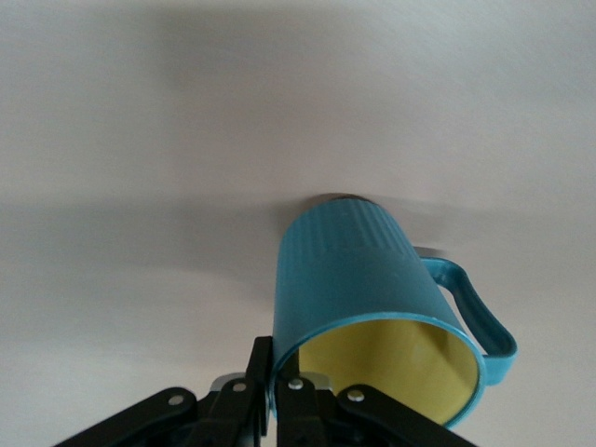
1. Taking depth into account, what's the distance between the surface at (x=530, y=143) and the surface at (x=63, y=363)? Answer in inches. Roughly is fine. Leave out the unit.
14
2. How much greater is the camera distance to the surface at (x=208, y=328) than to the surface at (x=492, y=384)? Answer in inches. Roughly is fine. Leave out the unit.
4
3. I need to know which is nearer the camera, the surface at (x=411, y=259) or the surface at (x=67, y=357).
surface at (x=411, y=259)
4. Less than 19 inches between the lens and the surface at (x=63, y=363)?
Yes.
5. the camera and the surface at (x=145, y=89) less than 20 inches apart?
Yes.
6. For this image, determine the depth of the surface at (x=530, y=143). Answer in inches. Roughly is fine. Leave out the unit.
7
